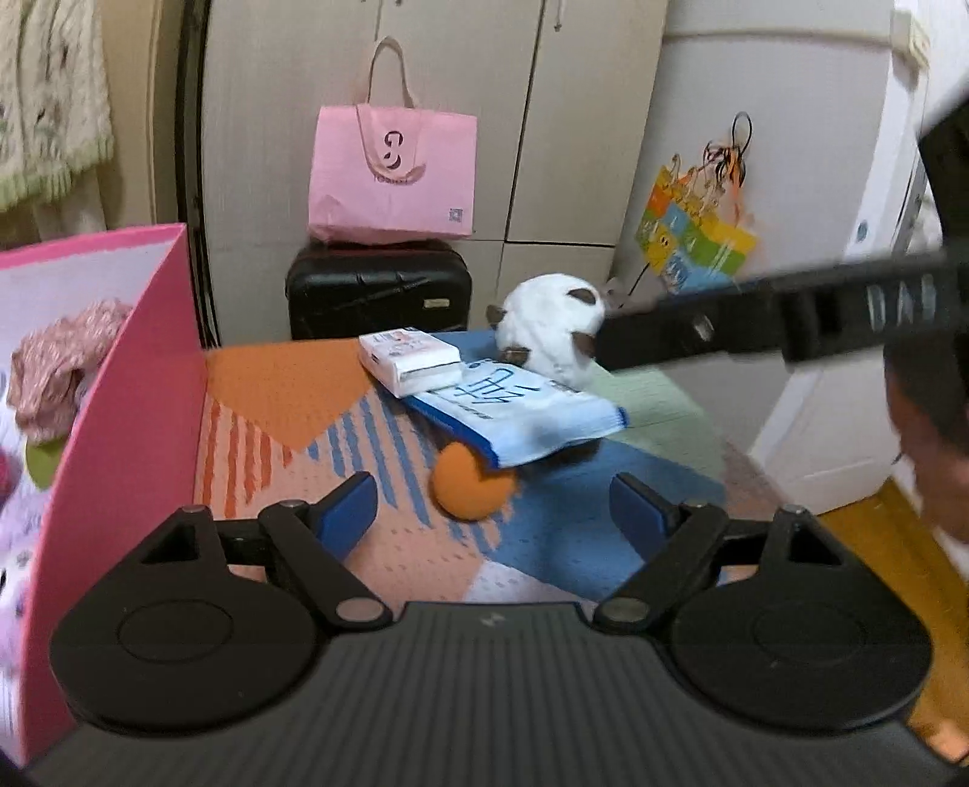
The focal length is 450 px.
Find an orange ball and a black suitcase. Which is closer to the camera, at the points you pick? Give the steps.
Orange ball: at (469, 490), depth ≈ 20.1 cm
Black suitcase: at (344, 290), depth ≈ 76.7 cm
Depths: 20.1 < 76.7
Closer to the camera: orange ball
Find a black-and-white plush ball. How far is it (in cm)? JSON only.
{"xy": [546, 326], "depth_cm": 26.9}
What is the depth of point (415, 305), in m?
0.820
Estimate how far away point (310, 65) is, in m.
0.677
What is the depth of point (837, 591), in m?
0.052
